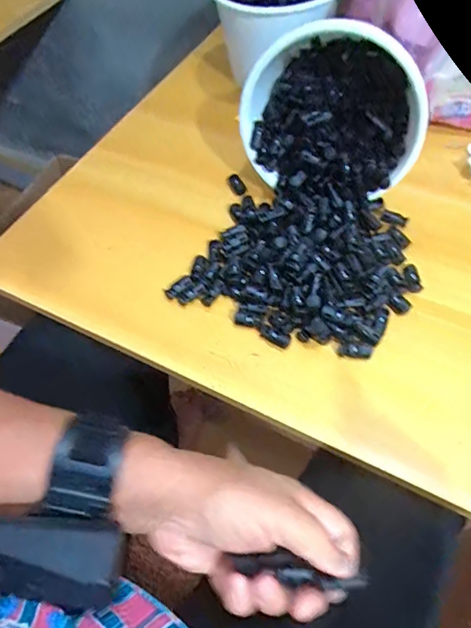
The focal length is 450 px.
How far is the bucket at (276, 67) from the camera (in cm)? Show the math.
Edge pixels: (239, 109), (429, 109)
Physical span ≈ 18.8 cm
Apparent span = 429 - 239 = 190 px
Depth = focal length × physical span / apparent span = 450 × 18.8 / 190 = 44.5 cm
